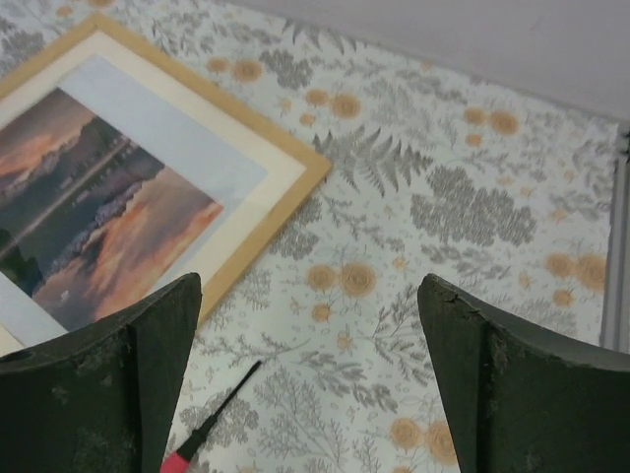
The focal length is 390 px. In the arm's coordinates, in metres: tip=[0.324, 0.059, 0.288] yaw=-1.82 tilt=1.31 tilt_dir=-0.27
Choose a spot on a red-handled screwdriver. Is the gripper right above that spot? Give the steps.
Red-handled screwdriver: pixel (182, 453)
Going straight down, the gripper lands at: (295, 363)
Gap right in the image ≈ -0.103 m
Gap up in the image ≈ -0.079 m
Image right, in the arm's axes = (cos(yaw), sin(yaw)) = (cos(-1.82), sin(-1.82)) = (-0.247, -0.969)
Image up, in the arm's axes = (-sin(yaw), cos(yaw)) = (0.969, -0.247)
Move = gap right × image right + gap up × image up = -0.103 × (-0.247, -0.969) + (-0.079) × (0.969, -0.247) = (-0.051, 0.119) m
Goal = tip + move = (0.324, 0.059) + (-0.051, 0.119) = (0.273, 0.178) m
Length of the move = √((-0.051)² + 0.119²) = 0.129 m
Lined up (within 0.02 m)? 0.129 ≥ 0.02, so no
